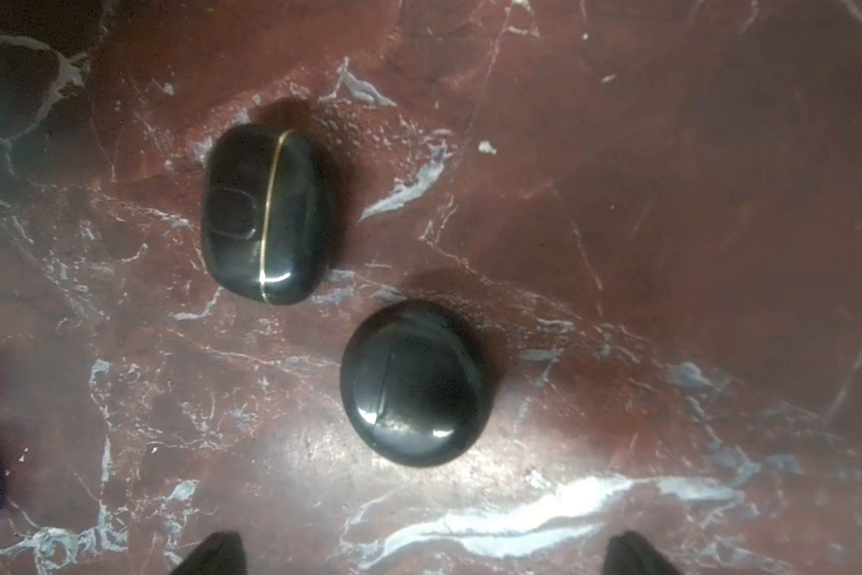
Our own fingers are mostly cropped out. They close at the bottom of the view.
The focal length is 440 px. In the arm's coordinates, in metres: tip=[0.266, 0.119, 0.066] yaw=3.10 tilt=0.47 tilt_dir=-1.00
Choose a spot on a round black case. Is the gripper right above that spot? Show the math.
Round black case: at (415, 382)
Where the gripper would land: (470, 447)
Offset right in the image ~ -0.013 m
Offset up in the image ~ 0.025 m
Image right, in the arm's axes = (cos(yaw), sin(yaw)) = (cos(3.10), sin(3.10)) = (-0.999, 0.042)
Image up, in the arm's axes = (-sin(yaw), cos(yaw)) = (-0.042, -0.999)
Move = offset right * image right + offset up * image up = -0.013 * (-0.999, 0.042) + 0.025 * (-0.042, -0.999) = (0.012, -0.026) m
Target = tip + move = (0.266, 0.119) + (0.012, -0.026) = (0.278, 0.093) m
Length of the move = sqrt(0.012**2 + (-0.026)**2) = 0.029 m
Lined up (within 0.02 m)? 0.029 >= 0.02, so no
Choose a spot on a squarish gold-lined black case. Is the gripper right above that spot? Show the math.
Squarish gold-lined black case: at (269, 216)
Where the gripper would land: (470, 447)
Offset right in the image ~ -0.059 m
Offset up in the image ~ 0.072 m
Image right, in the arm's axes = (cos(yaw), sin(yaw)) = (cos(3.10), sin(3.10)) = (-0.999, 0.042)
Image up, in the arm's axes = (-sin(yaw), cos(yaw)) = (-0.042, -0.999)
Move = offset right * image right + offset up * image up = -0.059 * (-0.999, 0.042) + 0.072 * (-0.042, -0.999) = (0.056, -0.074) m
Target = tip + move = (0.266, 0.119) + (0.056, -0.074) = (0.322, 0.045) m
Length of the move = sqrt(0.056**2 + (-0.074)**2) = 0.093 m
Lined up (within 0.02 m)? 0.093 >= 0.02, so no
